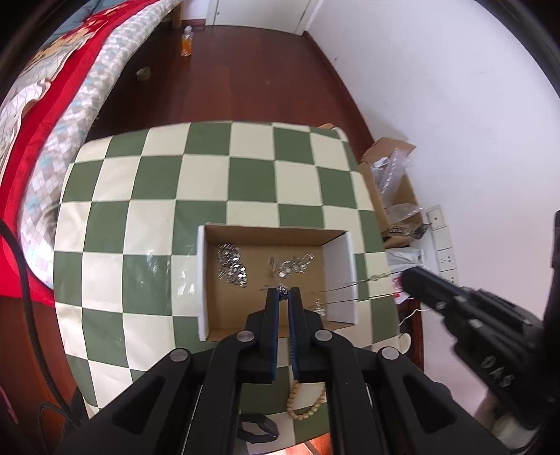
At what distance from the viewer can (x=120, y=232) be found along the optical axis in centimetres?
23.5

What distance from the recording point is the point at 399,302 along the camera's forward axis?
2.591 feet

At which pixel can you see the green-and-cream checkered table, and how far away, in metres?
(210, 175), 0.296 metres

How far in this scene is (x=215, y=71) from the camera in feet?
3.023

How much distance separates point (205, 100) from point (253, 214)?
0.895 meters

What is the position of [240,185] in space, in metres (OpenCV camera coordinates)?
(-0.060, -0.076, 0.306)

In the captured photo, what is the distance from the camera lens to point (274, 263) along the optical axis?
29.0cm

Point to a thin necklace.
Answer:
(336, 289)

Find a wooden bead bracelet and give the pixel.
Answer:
[308, 403]

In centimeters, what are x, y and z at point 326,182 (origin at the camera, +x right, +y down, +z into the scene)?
(7.8, -9.5, 35.6)

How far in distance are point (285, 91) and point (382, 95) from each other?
1.767 feet

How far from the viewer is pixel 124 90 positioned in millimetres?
720

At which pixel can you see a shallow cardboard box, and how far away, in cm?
(210, 280), 25.8 cm

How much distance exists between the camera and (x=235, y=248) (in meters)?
0.276

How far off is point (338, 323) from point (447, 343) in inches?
31.94

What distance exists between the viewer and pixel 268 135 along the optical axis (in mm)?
347

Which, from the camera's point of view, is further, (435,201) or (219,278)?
(435,201)

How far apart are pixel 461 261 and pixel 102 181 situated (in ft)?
3.431

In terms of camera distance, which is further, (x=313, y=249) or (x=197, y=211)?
(x=313, y=249)

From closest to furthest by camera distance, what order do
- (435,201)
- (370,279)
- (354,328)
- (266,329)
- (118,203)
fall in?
(266,329)
(118,203)
(354,328)
(370,279)
(435,201)

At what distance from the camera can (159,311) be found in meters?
0.228
